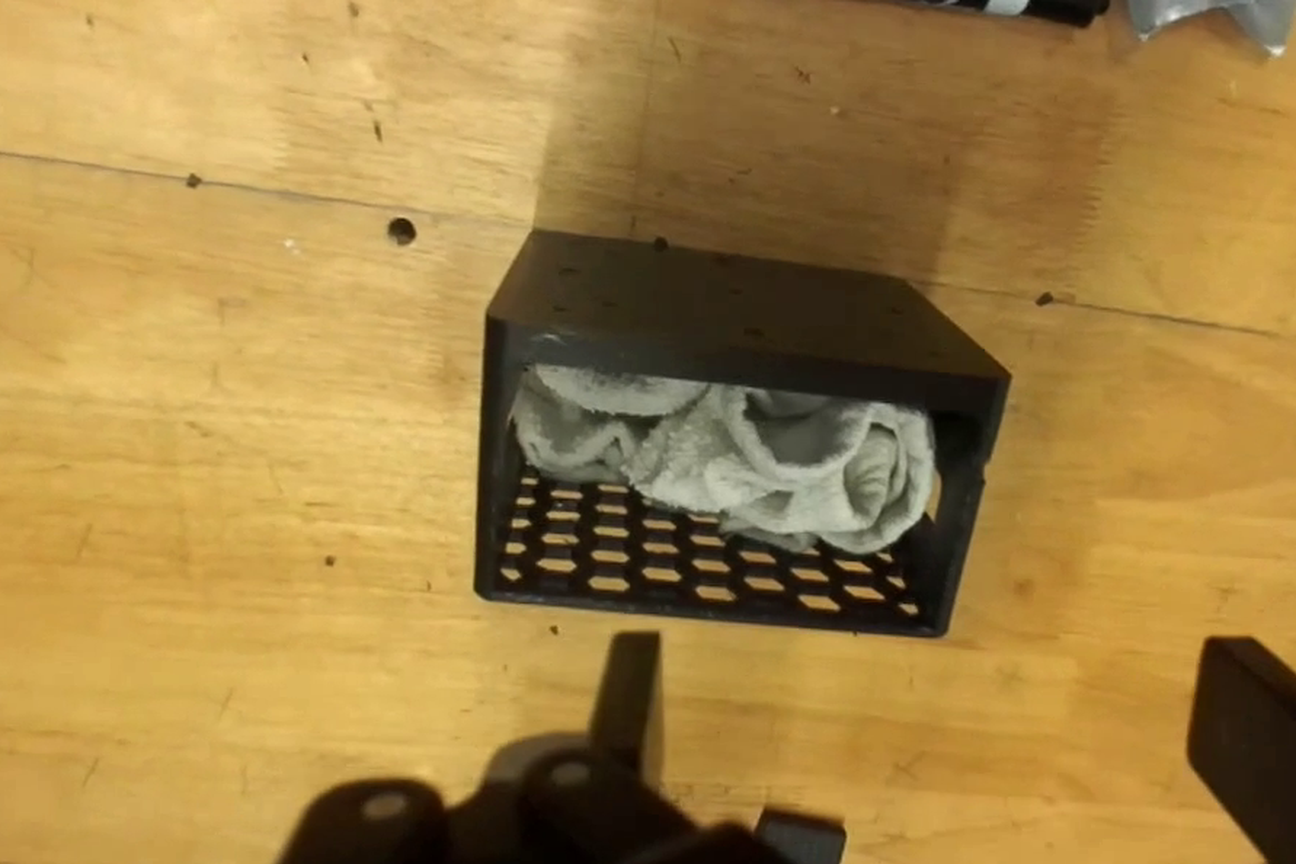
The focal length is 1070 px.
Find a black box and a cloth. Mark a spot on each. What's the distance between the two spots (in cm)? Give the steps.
Black box: at (730, 320), depth ≈ 29.3 cm
Cloth: at (693, 453), depth ≈ 31.4 cm
Offset across the image ≈ 3.7 cm
Depth offset = 31.4 - 29.3 = 2.1 cm
Straight-line distance = √(offset across the image² + depth offset²) = √(3.7² + 2.1²) = 4.3 cm
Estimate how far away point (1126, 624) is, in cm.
46.8
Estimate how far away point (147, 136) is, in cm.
35.7
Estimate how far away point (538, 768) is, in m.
0.12
